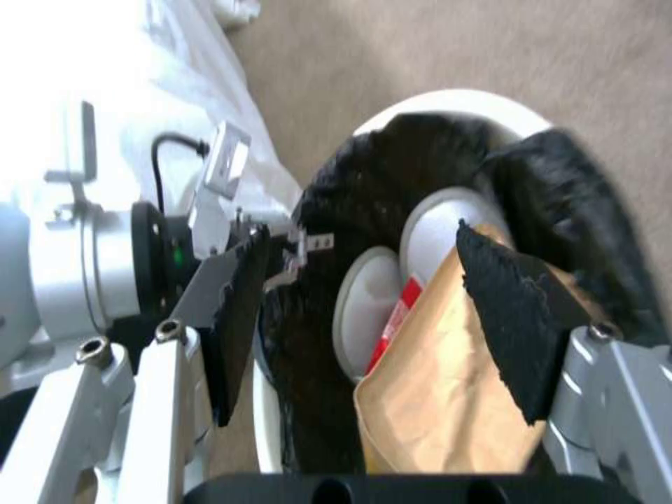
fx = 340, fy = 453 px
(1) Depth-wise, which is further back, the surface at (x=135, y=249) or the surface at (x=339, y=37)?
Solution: surface at (x=339, y=37)
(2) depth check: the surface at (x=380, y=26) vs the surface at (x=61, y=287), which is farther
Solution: surface at (x=380, y=26)
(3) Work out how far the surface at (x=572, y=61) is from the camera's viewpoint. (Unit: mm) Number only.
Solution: 900
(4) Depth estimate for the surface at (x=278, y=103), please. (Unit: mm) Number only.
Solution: 1198
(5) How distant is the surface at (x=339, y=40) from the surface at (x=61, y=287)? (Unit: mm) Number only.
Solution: 1204
